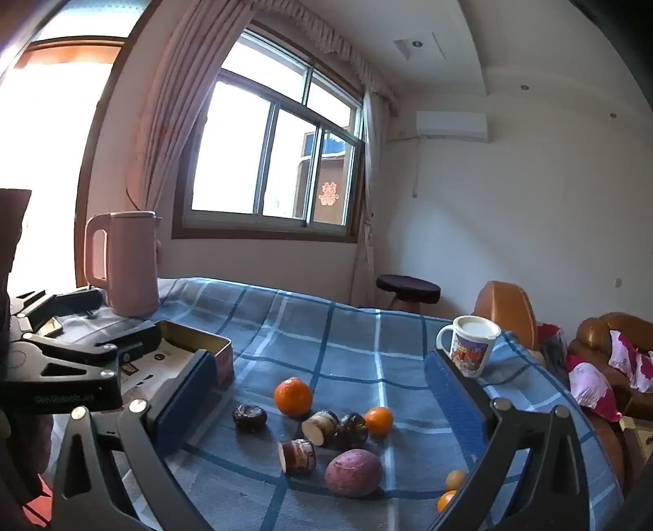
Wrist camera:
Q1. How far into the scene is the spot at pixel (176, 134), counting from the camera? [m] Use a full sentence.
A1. The z-distance from the camera to the spot at pixel (176, 134) is 0.886 metres.

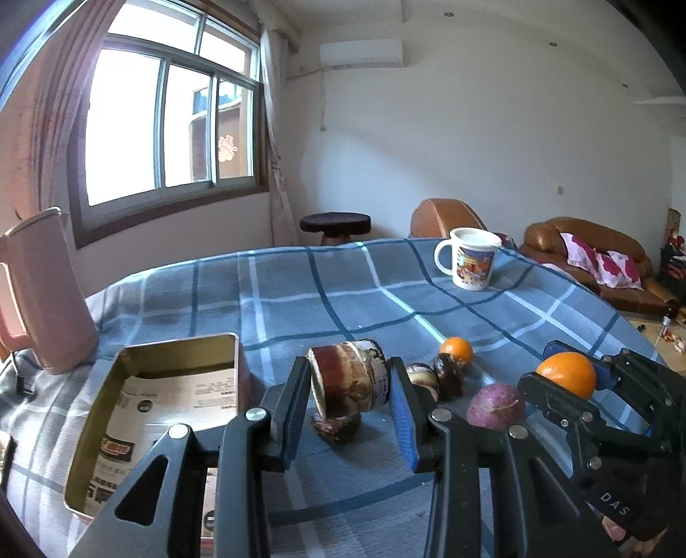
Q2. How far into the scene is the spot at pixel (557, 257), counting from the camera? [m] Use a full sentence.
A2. The z-distance from the camera to the spot at pixel (557, 257) is 1.726 metres.

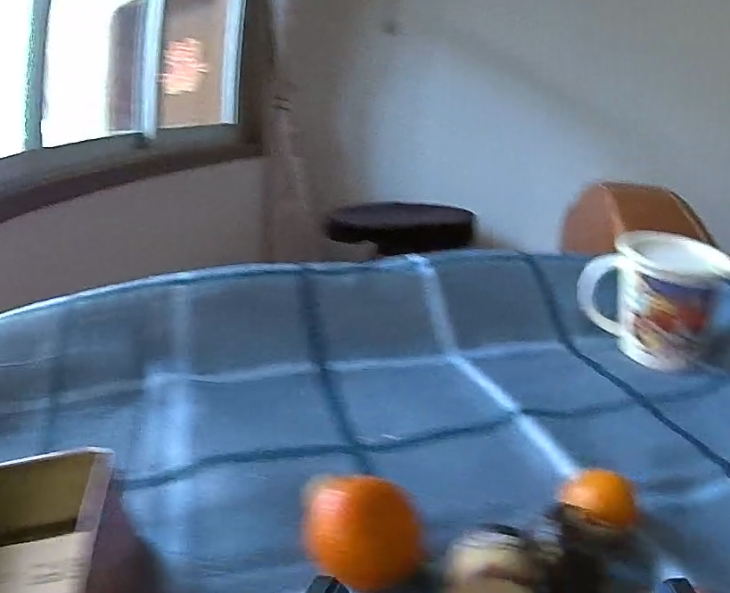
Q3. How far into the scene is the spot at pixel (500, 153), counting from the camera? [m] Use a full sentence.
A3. The z-distance from the camera to the spot at pixel (500, 153) is 2.451 metres.

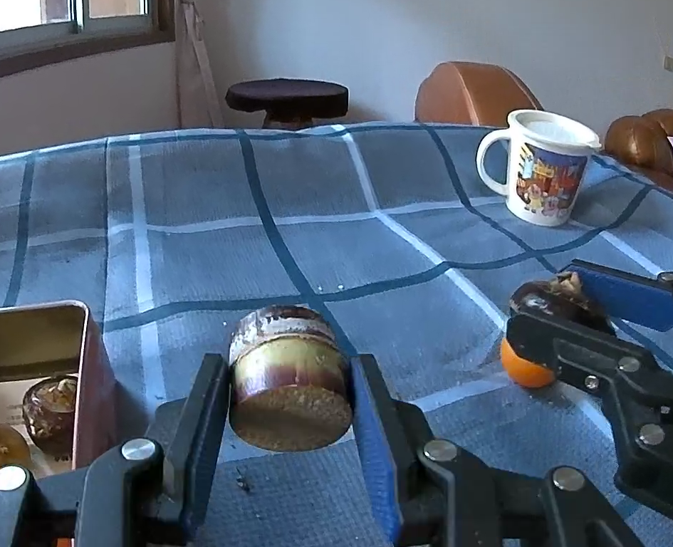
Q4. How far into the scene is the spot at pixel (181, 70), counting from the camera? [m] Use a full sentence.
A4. The z-distance from the camera to the spot at pixel (181, 70) is 2.123 metres.

